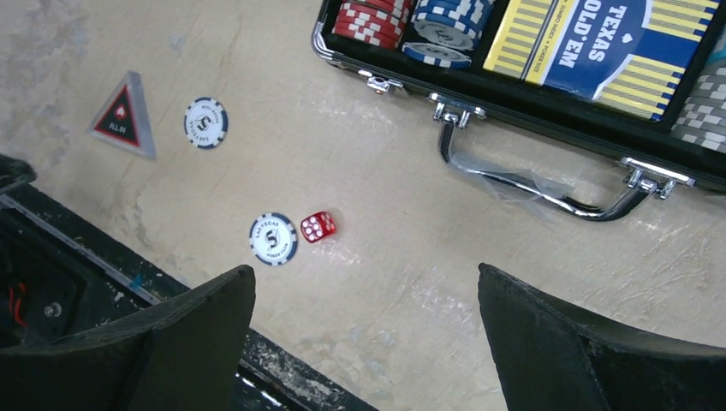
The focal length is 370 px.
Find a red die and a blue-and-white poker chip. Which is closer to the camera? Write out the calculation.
Red die: at (318, 226), depth ≈ 25.1 cm
Blue-and-white poker chip: at (273, 239), depth ≈ 28.0 cm
Compare the depths: 25.1 < 28.0
Closer: red die
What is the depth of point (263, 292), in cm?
28.8
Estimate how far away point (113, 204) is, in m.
0.33
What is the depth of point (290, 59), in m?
0.27
